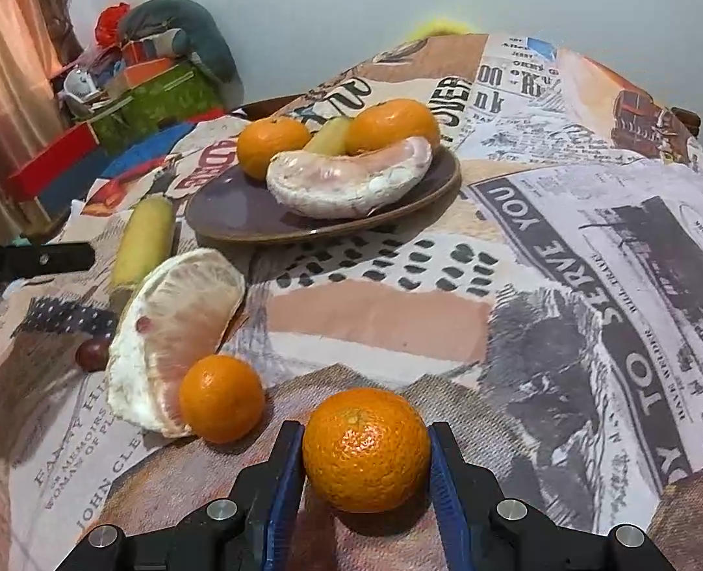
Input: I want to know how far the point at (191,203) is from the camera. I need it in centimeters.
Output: Its depth is about 27.9cm.
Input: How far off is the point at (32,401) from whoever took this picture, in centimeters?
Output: Estimated at 17.9cm.
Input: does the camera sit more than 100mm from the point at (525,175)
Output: yep
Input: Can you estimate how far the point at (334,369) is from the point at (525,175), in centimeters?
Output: roughly 18.8cm
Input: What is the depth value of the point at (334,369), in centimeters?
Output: Roughly 16.3cm.
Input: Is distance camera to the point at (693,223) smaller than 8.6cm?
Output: nope
